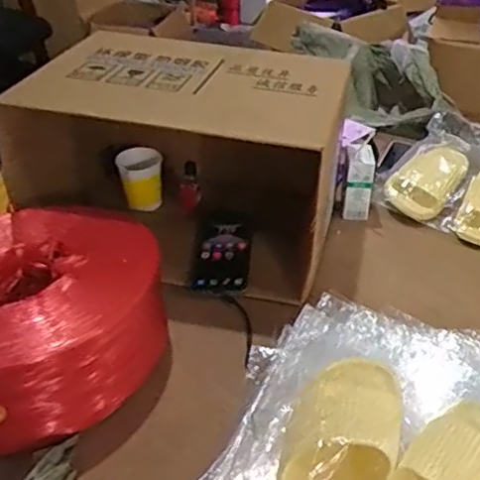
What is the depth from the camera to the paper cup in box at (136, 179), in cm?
90.1
